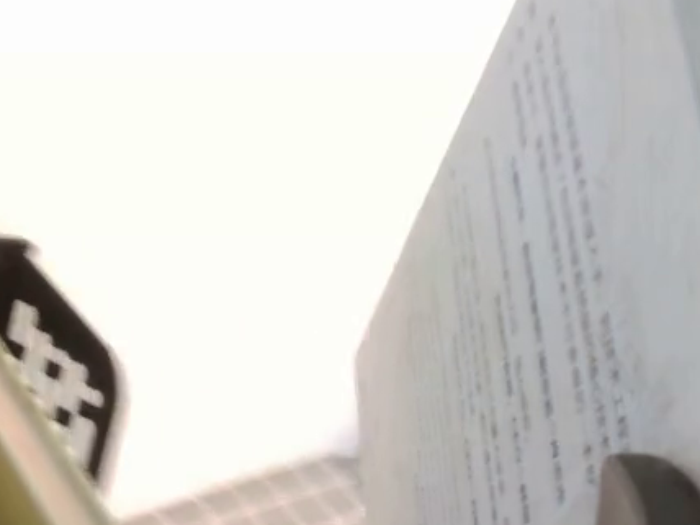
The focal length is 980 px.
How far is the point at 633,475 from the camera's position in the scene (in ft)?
0.339

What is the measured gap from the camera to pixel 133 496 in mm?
733

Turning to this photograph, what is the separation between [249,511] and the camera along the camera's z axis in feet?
2.861

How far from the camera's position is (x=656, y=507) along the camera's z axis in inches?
3.75

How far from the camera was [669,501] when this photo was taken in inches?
3.80
